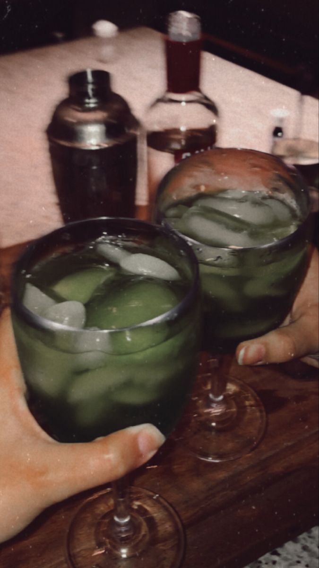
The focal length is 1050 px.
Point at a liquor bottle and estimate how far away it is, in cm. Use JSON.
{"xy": [179, 104], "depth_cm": 105.7}
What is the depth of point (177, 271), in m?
0.68
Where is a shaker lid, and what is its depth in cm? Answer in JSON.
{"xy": [90, 113], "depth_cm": 92.7}
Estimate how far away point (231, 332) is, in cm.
73.1
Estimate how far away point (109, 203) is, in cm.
95.5
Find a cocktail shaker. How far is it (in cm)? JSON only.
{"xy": [94, 150], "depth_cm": 91.9}
